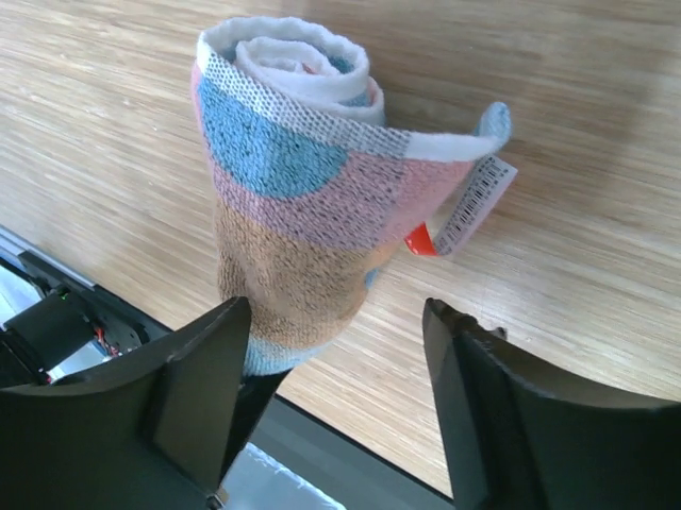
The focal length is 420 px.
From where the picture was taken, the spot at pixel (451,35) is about 5 in away.
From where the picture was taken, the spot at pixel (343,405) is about 11 in away.
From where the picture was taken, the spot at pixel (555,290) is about 6 in away.
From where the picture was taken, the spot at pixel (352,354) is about 9 in away.
